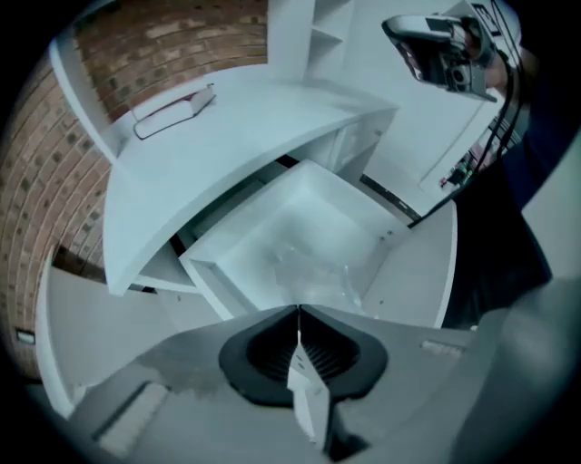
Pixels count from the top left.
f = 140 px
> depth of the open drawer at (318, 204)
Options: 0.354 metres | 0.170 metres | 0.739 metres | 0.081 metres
0.354 metres
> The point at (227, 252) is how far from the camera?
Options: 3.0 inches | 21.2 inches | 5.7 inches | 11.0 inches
11.0 inches
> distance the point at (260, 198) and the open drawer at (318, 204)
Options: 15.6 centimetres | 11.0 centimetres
15.6 centimetres
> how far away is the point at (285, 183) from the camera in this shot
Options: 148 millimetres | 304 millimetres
304 millimetres
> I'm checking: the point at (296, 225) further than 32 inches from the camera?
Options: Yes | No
No
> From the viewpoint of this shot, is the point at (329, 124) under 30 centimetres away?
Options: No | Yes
Yes
